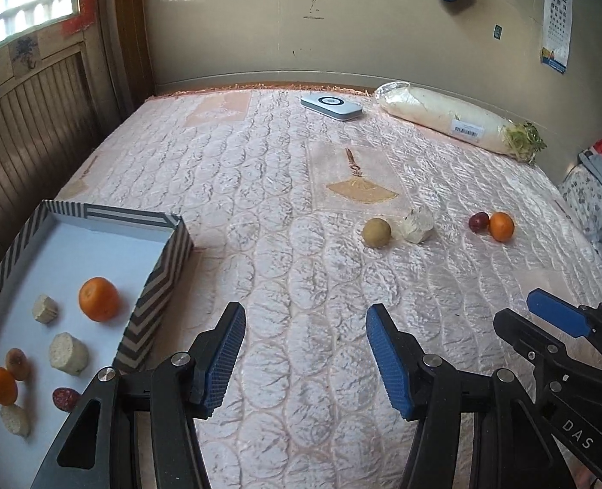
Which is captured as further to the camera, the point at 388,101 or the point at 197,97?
the point at 197,97

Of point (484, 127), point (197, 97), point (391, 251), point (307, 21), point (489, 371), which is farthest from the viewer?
point (307, 21)

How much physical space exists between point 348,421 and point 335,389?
0.075 ft

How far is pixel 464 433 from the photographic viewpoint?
0.385 feet

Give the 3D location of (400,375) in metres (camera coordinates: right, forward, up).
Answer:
(0.031, 0.072, -0.041)

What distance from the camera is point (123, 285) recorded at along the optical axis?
0.18 metres

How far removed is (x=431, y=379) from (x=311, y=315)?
0.12 meters

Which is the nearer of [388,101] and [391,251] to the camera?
[391,251]

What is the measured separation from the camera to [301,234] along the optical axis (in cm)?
22.3

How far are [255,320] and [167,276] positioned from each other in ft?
0.23

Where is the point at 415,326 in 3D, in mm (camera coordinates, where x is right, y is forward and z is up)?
(82, 171, -59)

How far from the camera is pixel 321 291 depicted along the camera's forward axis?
19.0 cm

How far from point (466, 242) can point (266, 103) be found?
38.0 cm

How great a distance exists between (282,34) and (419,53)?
0.38 m

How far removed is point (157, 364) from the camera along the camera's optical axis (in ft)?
0.48

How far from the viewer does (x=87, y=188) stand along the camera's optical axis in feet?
0.87

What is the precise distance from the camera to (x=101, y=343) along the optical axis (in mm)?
147

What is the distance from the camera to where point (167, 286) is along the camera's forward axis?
171 millimetres

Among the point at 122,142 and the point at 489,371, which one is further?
the point at 122,142

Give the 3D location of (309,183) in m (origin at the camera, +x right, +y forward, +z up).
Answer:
(0.008, 0.271, 0.064)

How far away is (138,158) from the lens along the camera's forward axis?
0.996 ft

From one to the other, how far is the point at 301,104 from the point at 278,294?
0.35 metres

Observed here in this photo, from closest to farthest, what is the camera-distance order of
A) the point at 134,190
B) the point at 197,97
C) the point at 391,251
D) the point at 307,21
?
the point at 391,251
the point at 134,190
the point at 197,97
the point at 307,21
